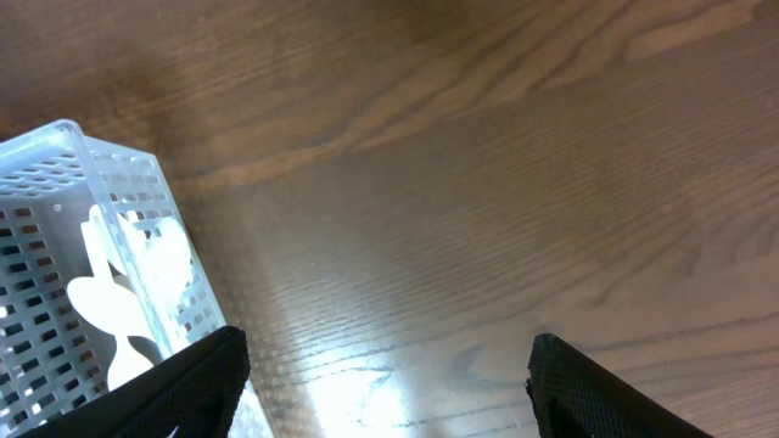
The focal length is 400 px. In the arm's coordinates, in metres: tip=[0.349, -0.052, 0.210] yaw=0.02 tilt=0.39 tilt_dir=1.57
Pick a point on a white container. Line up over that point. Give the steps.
White container: at (68, 170)
Going straight down, the gripper lands at: (385, 249)
Offset right in the picture: about -0.226 m
Offset up in the picture: about 0.060 m
Picture right, in the arm's axes = (cos(yaw), sin(yaw)) = (cos(0.02), sin(0.02)) = (1.000, 0.020)
Picture up, in the arm's axes = (-sin(yaw), cos(yaw)) = (-0.020, 1.000)
Move = offset right * picture right + offset up * picture up = -0.226 * (1.000, 0.020) + 0.060 * (-0.020, 1.000) = (-0.227, 0.055) m
New position = tip + move = (0.349, -0.052) + (-0.227, 0.055) = (0.122, 0.003) m
Length of the move = sqrt((-0.227)^2 + 0.055^2) = 0.234 m
Lined up before the move (within 0.02 m)? 0.234 >= 0.02, so no
